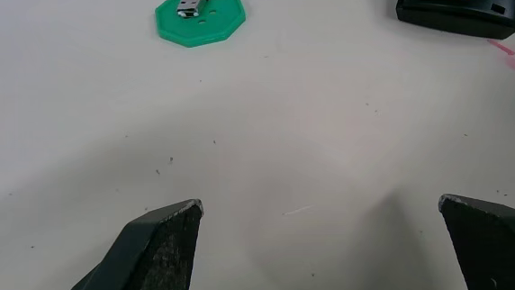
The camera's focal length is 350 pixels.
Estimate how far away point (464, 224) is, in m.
0.090
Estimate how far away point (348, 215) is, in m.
0.126
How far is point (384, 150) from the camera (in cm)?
14.1
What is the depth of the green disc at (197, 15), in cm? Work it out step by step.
True size ~ 4.6 cm
Edges: (157, 24), (242, 7)
Size in the image = sqrt((242 - 157)**2 + (24 - 7)**2) = 87 px
Depth = focal length * true size / size in the image = 350 * 4.6 / 87 = 18.5 cm
